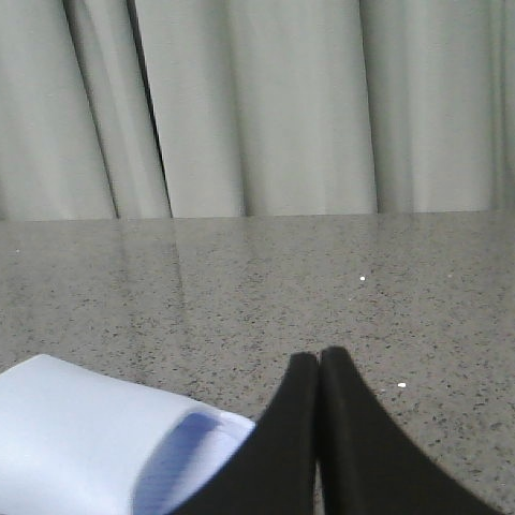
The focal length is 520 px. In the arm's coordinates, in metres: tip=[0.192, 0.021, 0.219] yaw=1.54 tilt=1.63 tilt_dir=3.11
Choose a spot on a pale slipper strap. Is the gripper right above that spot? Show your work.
Pale slipper strap: pixel (92, 444)
Spot straight below the gripper: below the picture
Offset right in the picture ≈ -0.090 m
Offset up in the picture ≈ 0.065 m
Picture right, in the arm's axes = (cos(yaw), sin(yaw)) = (cos(1.54), sin(1.54)) = (0.031, 1.000)
Picture up, in the arm's axes = (-sin(yaw), cos(yaw)) = (-1.000, 0.031)
Move = offset right · picture right + offset up · picture up = -0.090 · (0.031, 1.000) + 0.065 · (-1.000, 0.031) = (-0.068, -0.088) m
Target = tip + move = (0.192, 0.021) + (-0.068, -0.088) = (0.124, -0.067) m
Length of the move = √((-0.068)² + (-0.088)²) = 0.111 m
Lined up (within 0.02 m)? 0.111 ≥ 0.02, so no
